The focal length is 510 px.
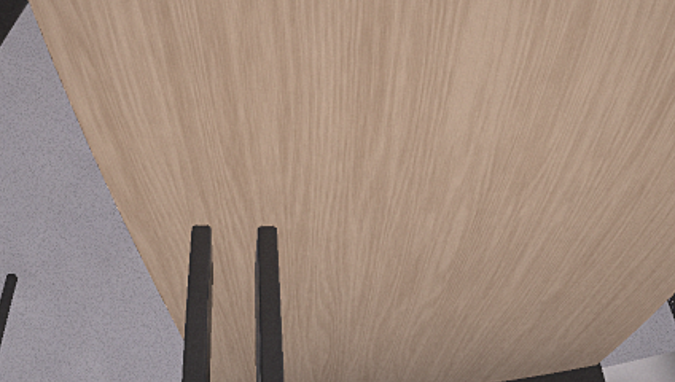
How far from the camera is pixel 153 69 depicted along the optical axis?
0.436 m

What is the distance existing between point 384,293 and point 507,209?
9.77 inches

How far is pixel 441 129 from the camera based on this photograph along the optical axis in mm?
537

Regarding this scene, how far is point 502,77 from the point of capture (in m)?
0.489

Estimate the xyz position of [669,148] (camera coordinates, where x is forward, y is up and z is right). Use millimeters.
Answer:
(599, 58, 452)

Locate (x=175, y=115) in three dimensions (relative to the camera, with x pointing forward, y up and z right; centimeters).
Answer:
(48.2, 7.5, -15.7)

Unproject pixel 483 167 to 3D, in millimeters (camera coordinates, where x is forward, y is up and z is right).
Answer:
(591, 27, 172)

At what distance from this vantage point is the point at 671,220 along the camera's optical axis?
73.9 cm

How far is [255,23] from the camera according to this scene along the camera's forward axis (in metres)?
0.415

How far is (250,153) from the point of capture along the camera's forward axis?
535 mm

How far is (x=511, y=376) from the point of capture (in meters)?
1.242

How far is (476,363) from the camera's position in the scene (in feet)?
3.679

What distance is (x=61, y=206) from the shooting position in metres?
1.961
